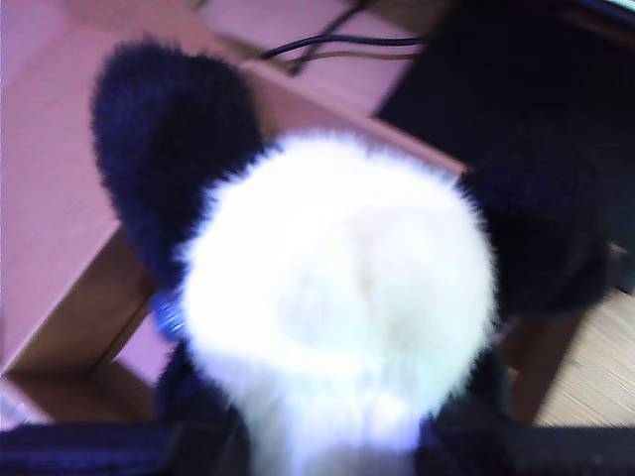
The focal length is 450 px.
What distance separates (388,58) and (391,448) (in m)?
0.29

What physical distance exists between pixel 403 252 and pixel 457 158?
8.55 inches

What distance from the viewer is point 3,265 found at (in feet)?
0.77

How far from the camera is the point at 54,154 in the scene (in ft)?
0.86

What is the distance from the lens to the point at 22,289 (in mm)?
226

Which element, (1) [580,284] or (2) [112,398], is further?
(2) [112,398]

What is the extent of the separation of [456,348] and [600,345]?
211 millimetres

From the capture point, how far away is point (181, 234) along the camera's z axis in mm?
100

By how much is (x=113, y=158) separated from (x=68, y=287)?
146 mm

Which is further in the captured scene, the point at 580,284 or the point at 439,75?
the point at 439,75

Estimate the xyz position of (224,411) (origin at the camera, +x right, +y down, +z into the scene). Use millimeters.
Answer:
(-18, 31, 81)

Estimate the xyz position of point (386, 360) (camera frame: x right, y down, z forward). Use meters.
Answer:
(0.011, 0.022, 0.082)

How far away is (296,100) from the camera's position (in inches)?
9.95

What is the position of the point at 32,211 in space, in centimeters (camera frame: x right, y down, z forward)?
(-15.7, -1.4, 24.6)

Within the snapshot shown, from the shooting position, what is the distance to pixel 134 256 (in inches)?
9.79

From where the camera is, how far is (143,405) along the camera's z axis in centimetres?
25.8

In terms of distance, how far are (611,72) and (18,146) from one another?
0.37 meters

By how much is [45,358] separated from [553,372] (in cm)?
24.8

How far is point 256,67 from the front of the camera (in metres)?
0.25

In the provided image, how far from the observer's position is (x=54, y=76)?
30.8 centimetres

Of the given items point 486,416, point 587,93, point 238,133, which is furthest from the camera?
point 587,93

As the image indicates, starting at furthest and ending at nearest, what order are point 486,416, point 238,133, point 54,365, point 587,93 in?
point 587,93
point 54,365
point 238,133
point 486,416

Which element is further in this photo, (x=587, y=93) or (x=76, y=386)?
(x=587, y=93)
